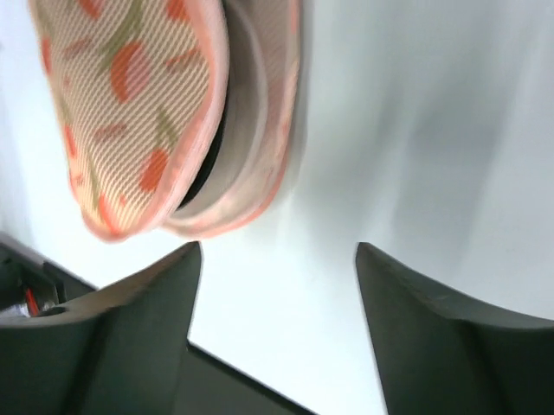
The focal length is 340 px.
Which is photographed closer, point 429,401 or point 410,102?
point 429,401

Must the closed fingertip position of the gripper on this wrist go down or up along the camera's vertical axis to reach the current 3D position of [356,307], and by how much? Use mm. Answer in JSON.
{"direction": "down", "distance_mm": 45}

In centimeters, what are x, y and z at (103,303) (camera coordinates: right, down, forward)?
(-4.1, 2.3, 8.1)

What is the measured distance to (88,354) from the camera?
0.211 ft

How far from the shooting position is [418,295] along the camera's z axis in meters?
0.09

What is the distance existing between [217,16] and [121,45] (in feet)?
0.18

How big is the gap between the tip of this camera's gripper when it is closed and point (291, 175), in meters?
0.07

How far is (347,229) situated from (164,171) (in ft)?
0.34

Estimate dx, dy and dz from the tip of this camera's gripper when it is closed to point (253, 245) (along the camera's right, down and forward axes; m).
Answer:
(-0.015, 0.010, 0.088)

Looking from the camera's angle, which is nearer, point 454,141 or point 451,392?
point 451,392

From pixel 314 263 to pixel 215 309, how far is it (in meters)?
0.11

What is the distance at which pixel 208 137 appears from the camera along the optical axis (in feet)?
0.52

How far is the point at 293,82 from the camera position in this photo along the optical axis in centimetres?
18.1

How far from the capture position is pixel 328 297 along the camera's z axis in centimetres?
21.6

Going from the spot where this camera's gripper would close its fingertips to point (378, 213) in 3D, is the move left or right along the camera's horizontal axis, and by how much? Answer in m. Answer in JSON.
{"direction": "right", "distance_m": 0.056}

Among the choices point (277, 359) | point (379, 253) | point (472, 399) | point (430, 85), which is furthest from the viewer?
point (277, 359)

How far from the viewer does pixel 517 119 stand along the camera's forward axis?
142 millimetres

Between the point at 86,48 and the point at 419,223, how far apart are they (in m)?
0.20

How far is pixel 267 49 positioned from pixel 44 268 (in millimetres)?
416

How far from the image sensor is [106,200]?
0.617 ft

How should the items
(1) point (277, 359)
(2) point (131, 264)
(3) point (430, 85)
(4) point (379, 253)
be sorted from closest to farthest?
(4) point (379, 253)
(3) point (430, 85)
(1) point (277, 359)
(2) point (131, 264)

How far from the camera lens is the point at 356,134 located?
18.0 cm

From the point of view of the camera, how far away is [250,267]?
9.60 inches

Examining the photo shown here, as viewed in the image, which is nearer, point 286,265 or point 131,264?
point 286,265

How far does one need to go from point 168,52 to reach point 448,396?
6.53 inches

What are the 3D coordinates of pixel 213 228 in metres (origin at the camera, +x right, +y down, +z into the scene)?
(-0.040, 0.014, 0.215)

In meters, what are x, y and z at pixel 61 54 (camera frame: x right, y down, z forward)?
(-0.118, -0.083, 0.187)
